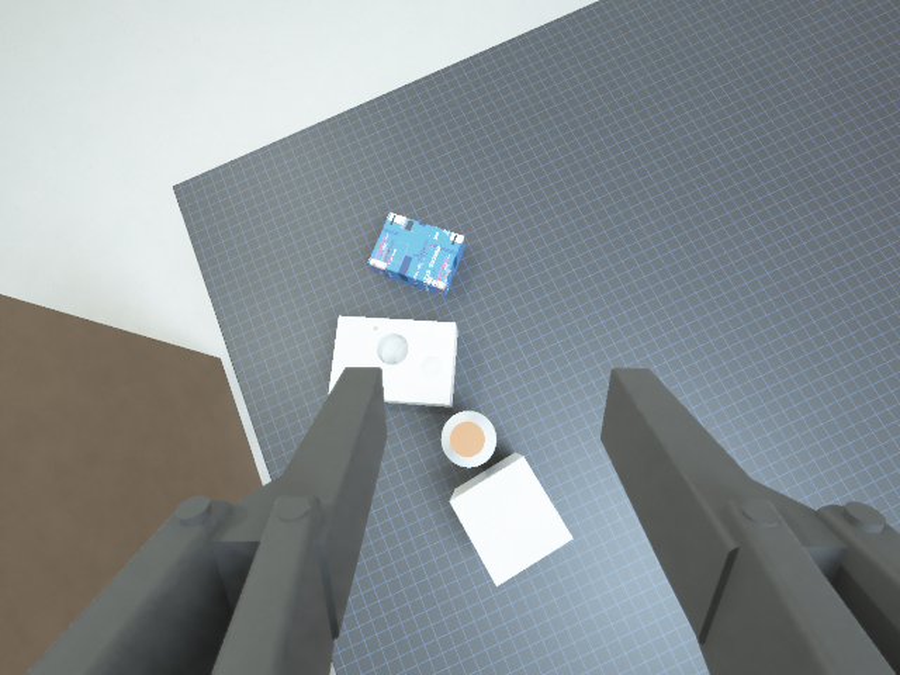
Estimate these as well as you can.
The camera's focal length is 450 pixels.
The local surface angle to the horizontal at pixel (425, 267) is 0°.
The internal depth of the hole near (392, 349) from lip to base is 2.7cm.
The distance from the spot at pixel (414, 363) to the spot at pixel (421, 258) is 12.6cm.
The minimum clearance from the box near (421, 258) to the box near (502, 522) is 19.8cm.
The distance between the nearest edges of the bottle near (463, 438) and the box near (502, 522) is 1.3cm.
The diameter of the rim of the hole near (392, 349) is 3.5cm.
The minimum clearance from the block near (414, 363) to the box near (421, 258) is 4.2cm.
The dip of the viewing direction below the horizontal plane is 77°.
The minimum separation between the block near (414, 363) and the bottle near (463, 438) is 1.4cm.
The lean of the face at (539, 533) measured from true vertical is 90°.
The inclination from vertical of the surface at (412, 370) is 90°.
